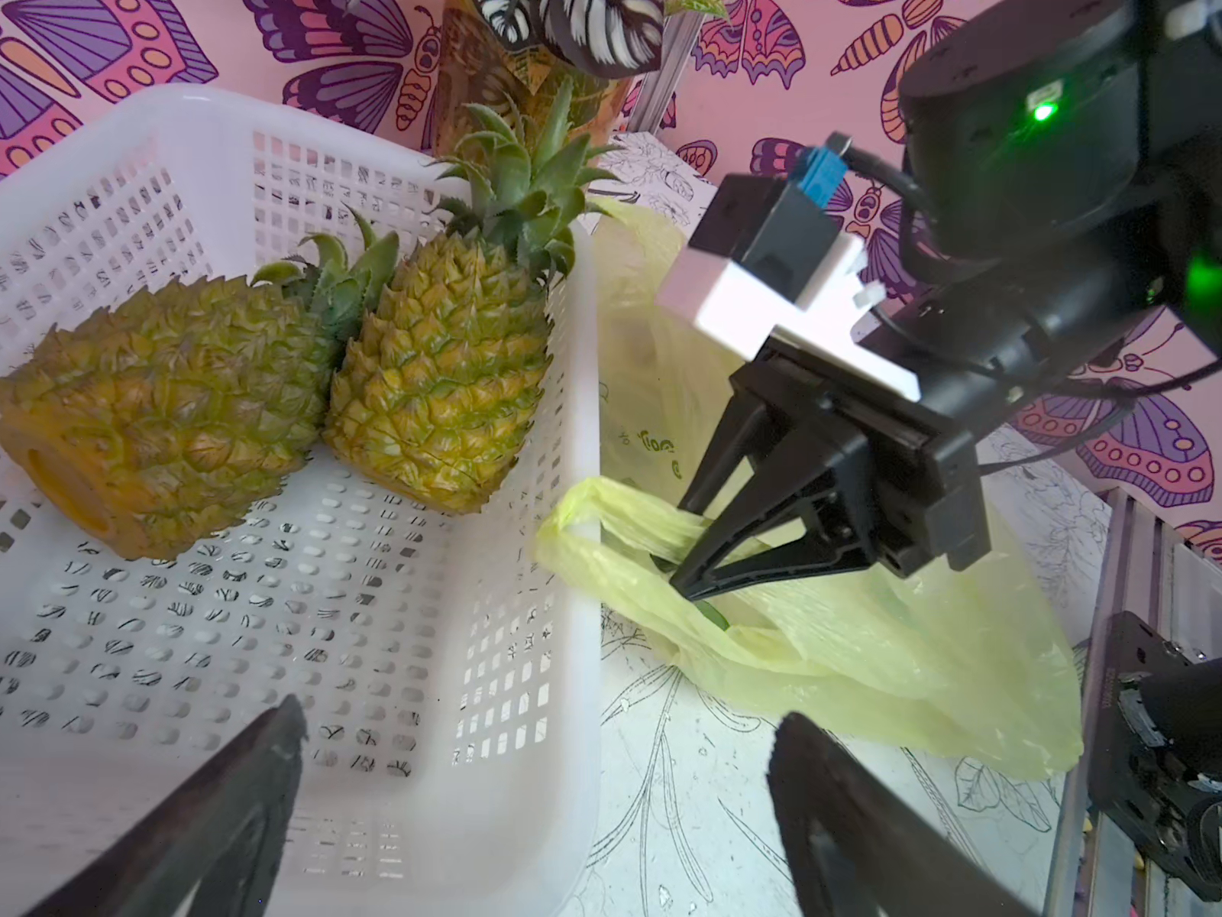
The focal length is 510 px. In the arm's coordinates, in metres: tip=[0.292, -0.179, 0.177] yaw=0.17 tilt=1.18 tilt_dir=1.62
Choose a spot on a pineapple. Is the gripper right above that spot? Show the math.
Pineapple: pixel (437, 383)
Spot straight below the gripper: (431, 837)
Gap right in the picture ≈ -0.029 m
Gap up in the picture ≈ 0.144 m
Picture right, in the arm's axes = (cos(yaw), sin(yaw)) = (cos(0.17), sin(0.17)) = (0.986, 0.169)
Picture up, in the arm's axes = (-sin(yaw), cos(yaw)) = (-0.169, 0.986)
Move = gap right · picture right + gap up · picture up = -0.029 · (0.986, 0.169) + 0.144 · (-0.169, 0.986) = (-0.053, 0.137) m
New position = tip + move = (0.292, -0.179) + (-0.053, 0.137) = (0.239, -0.042) m
Length of the move = √((-0.053)² + 0.137²) = 0.147 m
Lined up (within 0.02 m)? 0.147 ≥ 0.02, so no
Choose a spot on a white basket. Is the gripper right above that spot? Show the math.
White basket: pixel (45, 673)
Spot straight below the gripper: (431, 837)
Gap right in the picture ≈ -0.165 m
Gap up in the picture ≈ 0.048 m
Picture right, in the arm's axes = (cos(yaw), sin(yaw)) = (cos(0.17), sin(0.17)) = (0.986, 0.169)
Picture up, in the arm's axes = (-sin(yaw), cos(yaw)) = (-0.169, 0.986)
Move = gap right · picture right + gap up · picture up = -0.165 · (0.986, 0.169) + 0.048 · (-0.169, 0.986) = (-0.171, 0.019) m
New position = tip + move = (0.292, -0.179) + (-0.171, 0.019) = (0.121, -0.160) m
Length of the move = √((-0.171)² + 0.019²) = 0.172 m
Lined up (within 0.02 m)? 0.172 ≥ 0.02, so no
